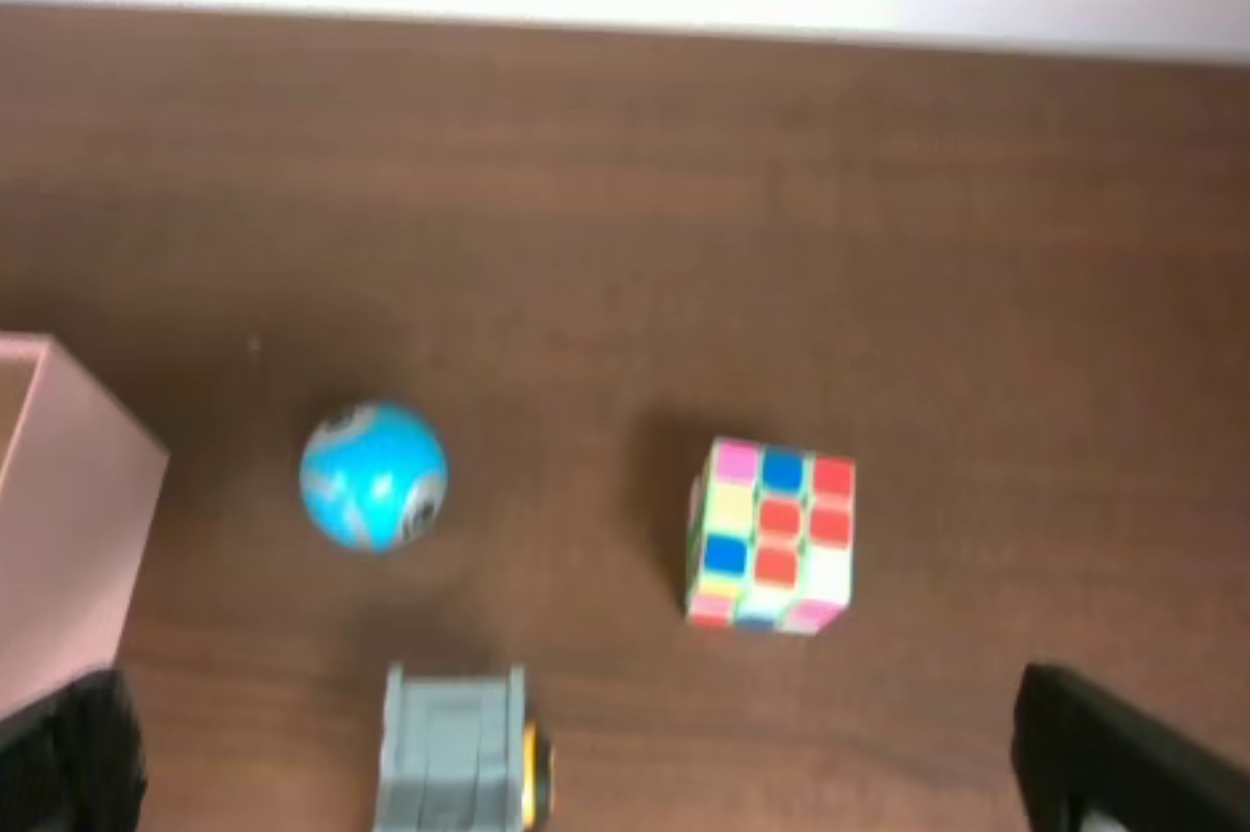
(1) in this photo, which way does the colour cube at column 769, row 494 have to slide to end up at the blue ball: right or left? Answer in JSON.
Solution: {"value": "left"}
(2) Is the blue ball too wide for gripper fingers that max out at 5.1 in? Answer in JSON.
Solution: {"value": false}
